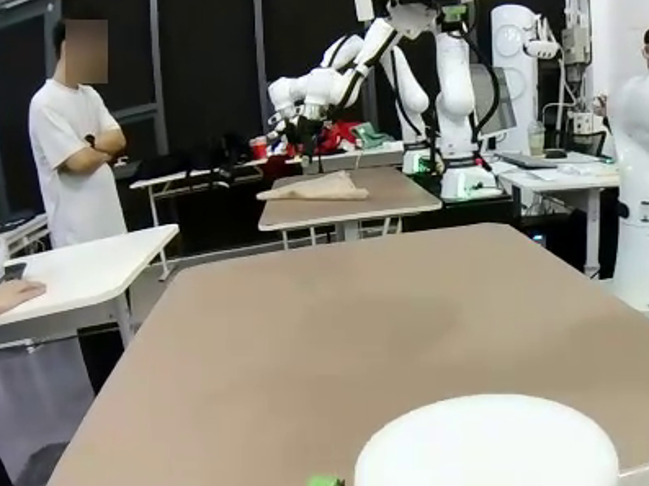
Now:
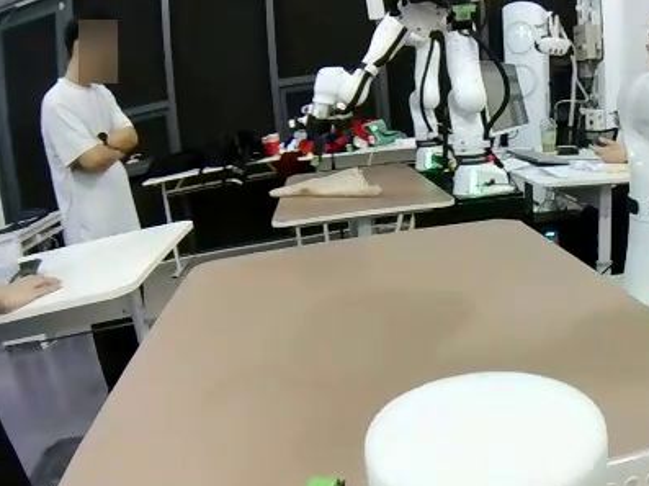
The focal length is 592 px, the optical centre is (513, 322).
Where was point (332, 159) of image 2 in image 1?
[320, 162]
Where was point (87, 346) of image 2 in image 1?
[73, 350]
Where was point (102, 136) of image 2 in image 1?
[89, 138]
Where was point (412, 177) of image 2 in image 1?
[400, 180]
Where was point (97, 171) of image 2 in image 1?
[84, 173]
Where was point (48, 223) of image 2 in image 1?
[34, 226]
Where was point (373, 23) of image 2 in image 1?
[362, 25]
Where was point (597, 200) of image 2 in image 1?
[585, 204]
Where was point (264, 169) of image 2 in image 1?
[250, 172]
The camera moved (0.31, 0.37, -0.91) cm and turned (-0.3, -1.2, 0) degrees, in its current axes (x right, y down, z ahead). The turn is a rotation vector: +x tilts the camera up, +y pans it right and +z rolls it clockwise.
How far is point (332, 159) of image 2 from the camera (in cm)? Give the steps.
In image 1: (320, 162)
Lens distortion: too large to triangulate
Depth ≈ 373.0 cm
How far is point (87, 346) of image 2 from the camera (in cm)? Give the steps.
In image 1: (73, 350)
Lens distortion: too large to triangulate
Depth ≈ 298.9 cm
